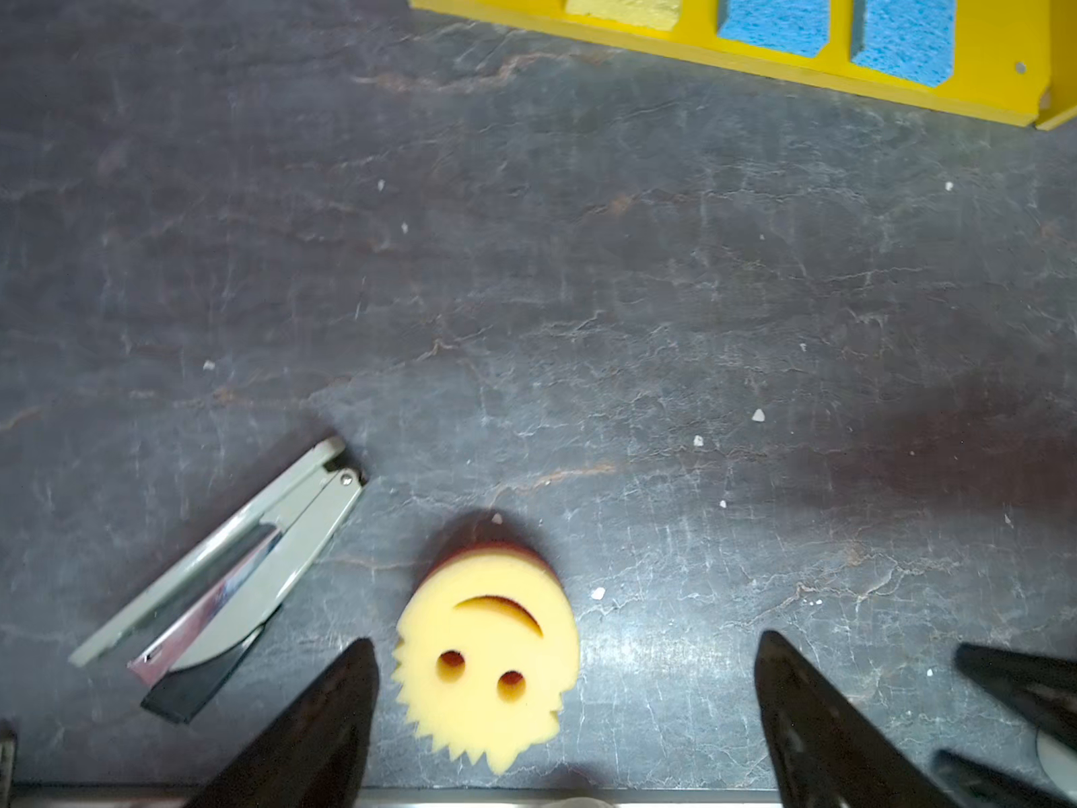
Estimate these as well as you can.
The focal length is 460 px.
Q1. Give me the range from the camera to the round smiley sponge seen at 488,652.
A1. about 24.4 cm

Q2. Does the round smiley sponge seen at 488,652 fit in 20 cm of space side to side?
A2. yes

